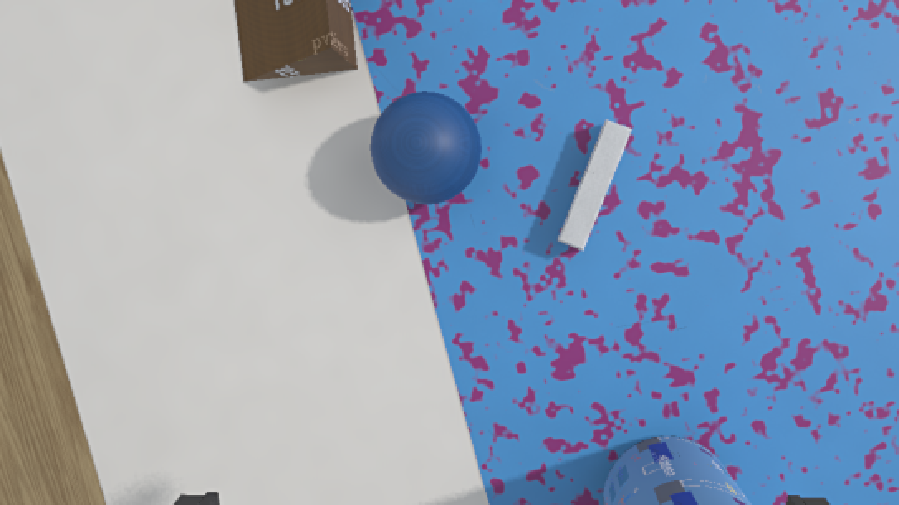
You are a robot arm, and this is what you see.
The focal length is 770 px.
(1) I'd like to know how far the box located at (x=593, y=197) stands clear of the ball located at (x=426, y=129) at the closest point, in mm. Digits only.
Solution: 39
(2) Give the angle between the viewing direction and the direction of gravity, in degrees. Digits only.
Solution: 8
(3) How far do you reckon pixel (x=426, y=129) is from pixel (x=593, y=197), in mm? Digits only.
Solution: 71
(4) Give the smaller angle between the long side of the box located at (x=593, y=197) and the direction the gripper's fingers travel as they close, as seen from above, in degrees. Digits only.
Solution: 69
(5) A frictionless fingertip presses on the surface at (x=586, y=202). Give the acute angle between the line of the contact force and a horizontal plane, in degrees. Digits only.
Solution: 90
